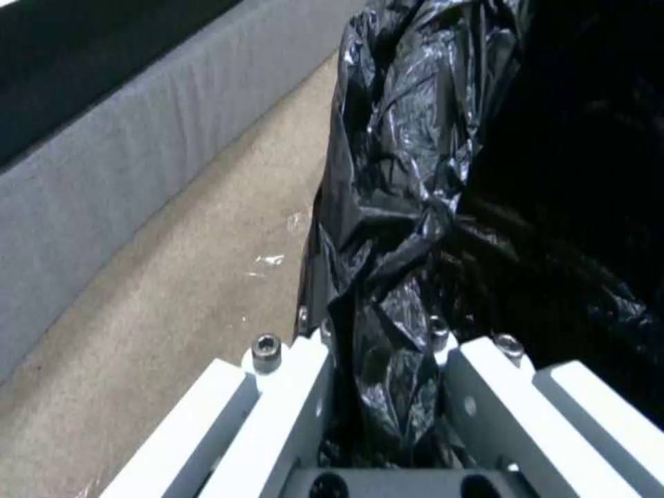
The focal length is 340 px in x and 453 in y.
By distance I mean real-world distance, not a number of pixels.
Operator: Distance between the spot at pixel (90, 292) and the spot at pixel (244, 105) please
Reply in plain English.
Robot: A straight line from the spot at pixel (90, 292) to the spot at pixel (244, 105) would be 334 millimetres long.
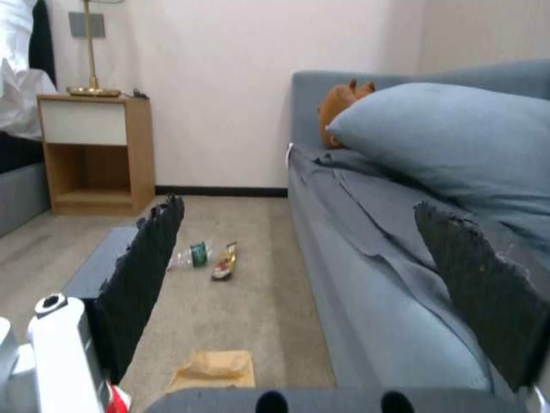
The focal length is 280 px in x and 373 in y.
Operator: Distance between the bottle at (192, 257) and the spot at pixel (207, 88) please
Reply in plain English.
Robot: A straight line from the bottle at (192, 257) to the spot at pixel (207, 88) would be 898 millimetres long.
